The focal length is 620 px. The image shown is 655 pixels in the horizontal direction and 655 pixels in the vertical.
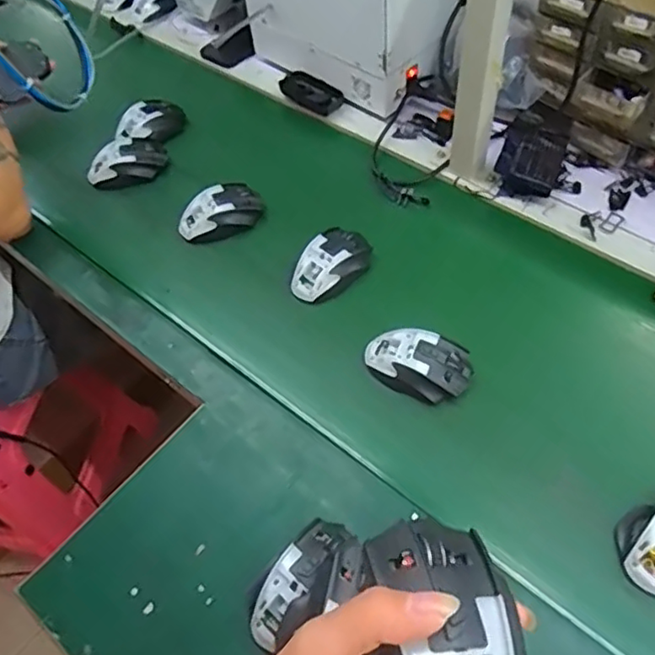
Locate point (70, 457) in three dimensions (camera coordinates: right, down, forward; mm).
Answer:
(-640, 322, 1560)

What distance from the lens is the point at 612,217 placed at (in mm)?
799

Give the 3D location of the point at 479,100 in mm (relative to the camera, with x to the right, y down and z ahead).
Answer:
(190, -285, 764)

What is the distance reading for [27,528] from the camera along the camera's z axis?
1.249 metres

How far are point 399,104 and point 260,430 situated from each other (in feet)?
1.831

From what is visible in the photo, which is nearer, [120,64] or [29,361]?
[29,361]

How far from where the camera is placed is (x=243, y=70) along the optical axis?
1.065 meters

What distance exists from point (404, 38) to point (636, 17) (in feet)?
0.997

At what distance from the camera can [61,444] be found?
1.558 metres

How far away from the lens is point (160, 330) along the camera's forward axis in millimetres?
761

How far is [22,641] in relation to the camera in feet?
4.320

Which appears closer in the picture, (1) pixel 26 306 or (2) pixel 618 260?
(2) pixel 618 260

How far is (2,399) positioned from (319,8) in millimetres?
792

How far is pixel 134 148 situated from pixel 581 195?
64.8 centimetres

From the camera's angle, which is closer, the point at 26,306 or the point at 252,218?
the point at 252,218

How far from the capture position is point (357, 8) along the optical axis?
837 mm

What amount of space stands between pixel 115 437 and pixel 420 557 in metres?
1.207

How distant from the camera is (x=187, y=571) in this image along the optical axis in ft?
1.971

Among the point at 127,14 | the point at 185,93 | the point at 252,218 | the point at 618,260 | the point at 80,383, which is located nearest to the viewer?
the point at 618,260

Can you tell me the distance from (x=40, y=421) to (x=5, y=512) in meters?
0.352

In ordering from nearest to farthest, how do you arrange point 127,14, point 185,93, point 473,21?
point 473,21 < point 185,93 < point 127,14

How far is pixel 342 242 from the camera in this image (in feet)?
2.610

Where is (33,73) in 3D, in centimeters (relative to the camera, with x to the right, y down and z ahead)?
(-48.3, -41.7, 101.1)
